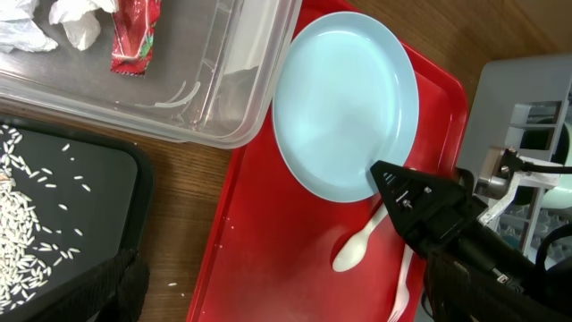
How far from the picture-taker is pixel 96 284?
2.83 inches

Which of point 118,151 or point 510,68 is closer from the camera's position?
point 118,151

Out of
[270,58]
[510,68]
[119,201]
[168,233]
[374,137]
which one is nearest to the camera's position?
[270,58]

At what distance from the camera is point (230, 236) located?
263 millimetres

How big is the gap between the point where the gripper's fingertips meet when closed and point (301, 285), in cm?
23.3

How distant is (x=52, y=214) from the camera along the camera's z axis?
19.9 cm

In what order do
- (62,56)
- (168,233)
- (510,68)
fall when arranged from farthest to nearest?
(510,68) → (168,233) → (62,56)

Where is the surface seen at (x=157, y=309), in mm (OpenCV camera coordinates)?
(-109, 124, 243)

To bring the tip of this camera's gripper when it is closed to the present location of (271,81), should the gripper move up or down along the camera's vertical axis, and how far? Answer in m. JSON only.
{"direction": "up", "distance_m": 0.077}

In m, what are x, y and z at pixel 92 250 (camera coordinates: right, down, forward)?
(-0.144, 0.066, 0.213)

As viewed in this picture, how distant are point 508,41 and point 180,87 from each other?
0.49 m

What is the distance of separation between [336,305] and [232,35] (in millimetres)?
304

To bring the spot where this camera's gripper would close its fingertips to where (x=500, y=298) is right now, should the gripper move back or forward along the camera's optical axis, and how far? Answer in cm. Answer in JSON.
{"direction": "back", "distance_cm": 3.2}

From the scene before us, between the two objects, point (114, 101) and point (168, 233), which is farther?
point (168, 233)

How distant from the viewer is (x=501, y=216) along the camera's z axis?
1.171 ft

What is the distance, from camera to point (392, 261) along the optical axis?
0.37m

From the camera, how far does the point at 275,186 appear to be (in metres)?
0.28

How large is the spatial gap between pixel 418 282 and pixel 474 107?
25.7 centimetres

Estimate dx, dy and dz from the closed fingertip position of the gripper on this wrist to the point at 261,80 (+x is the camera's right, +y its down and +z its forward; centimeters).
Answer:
(-1.3, -7.7, 6.0)

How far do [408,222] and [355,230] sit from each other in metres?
0.09

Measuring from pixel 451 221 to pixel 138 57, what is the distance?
0.888ft

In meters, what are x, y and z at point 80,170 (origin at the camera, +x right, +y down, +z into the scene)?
(-0.147, 0.006, 0.205)

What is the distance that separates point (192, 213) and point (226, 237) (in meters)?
0.04

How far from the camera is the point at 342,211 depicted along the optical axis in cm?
32.2

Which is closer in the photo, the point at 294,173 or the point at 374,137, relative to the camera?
the point at 294,173

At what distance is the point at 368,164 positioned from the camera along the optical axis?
327 mm

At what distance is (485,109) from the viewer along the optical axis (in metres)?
0.40
